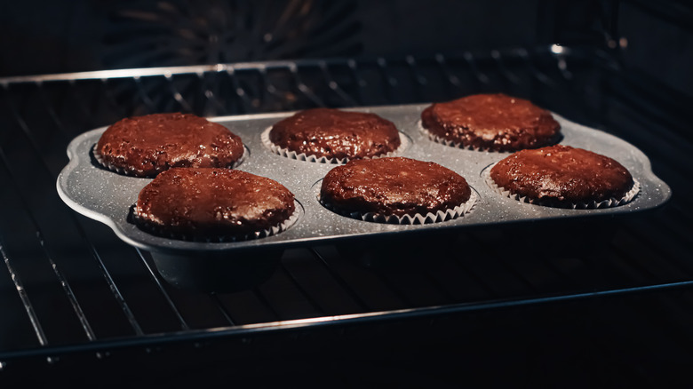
### Give an estimate of the overall length of the speckled gray baking pan. Give it in mm.
Roughly 291 millimeters

### Camera-to-speckled gray baking pan range (mm)?
Roughly 547 millimeters

### If you measured the chocolate muffin at pixel [212, 203] with a tape, what would you get along its longest side (mm)?
Roughly 70 millimeters

### Along its longest axis, how long is the white paper liner at pixel [223, 237] (mm)?
Roughly 69 millimeters

